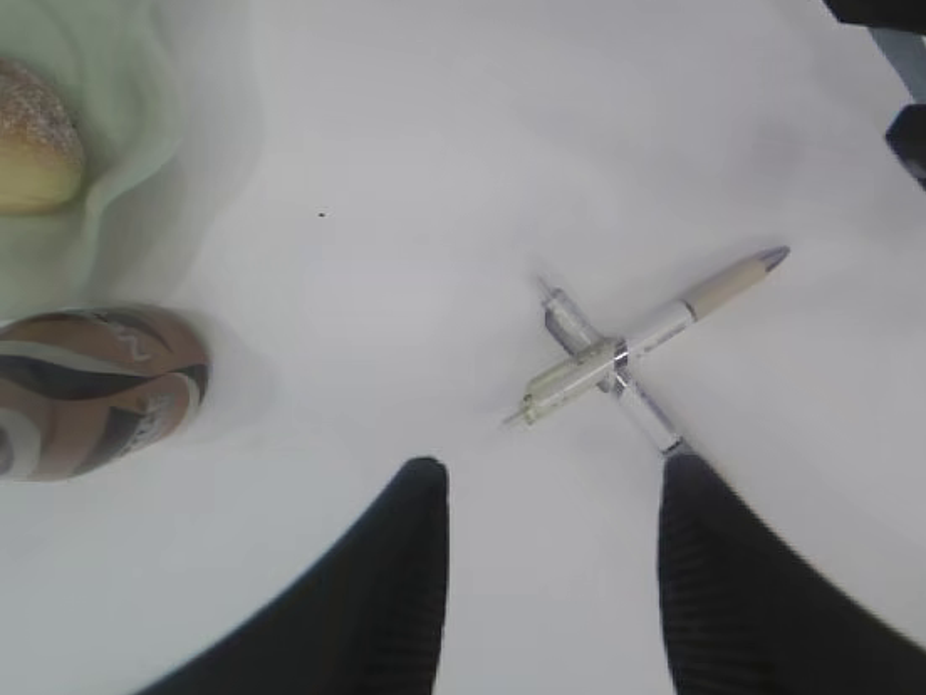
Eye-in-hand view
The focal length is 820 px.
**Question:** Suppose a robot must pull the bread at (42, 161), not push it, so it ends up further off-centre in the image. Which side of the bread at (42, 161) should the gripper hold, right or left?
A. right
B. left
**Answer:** B. left

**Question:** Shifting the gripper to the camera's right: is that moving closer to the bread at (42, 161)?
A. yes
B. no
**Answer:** B. no

